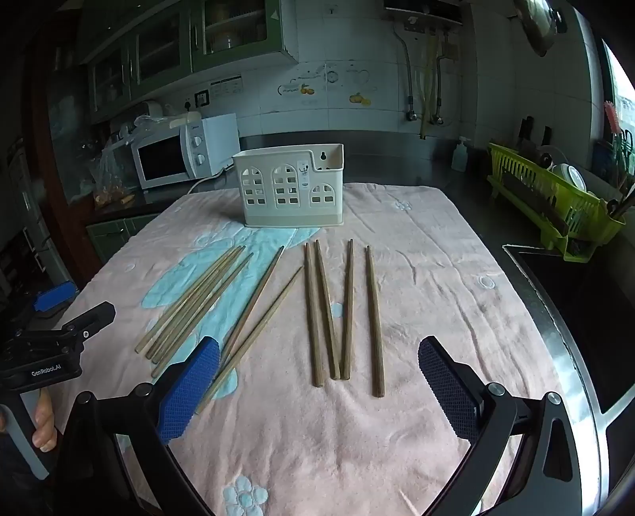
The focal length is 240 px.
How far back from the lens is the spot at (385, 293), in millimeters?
300 millimeters.
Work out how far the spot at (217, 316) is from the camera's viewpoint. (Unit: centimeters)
28.4 centimeters.
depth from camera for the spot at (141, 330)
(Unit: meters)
0.262 meters.
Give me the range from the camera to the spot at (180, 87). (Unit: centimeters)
79.5 centimeters.
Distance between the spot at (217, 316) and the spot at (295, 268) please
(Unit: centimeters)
13.0 centimeters.
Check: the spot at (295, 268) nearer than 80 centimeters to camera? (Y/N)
Y.
